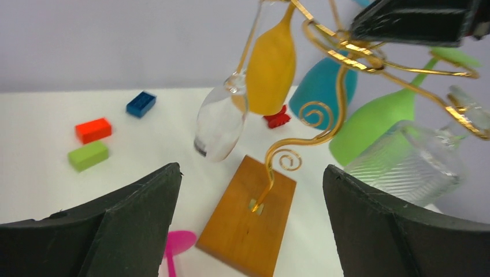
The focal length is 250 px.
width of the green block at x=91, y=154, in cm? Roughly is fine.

~3 cm

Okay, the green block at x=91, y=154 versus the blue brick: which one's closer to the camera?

the green block

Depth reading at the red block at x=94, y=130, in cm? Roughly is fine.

~42 cm

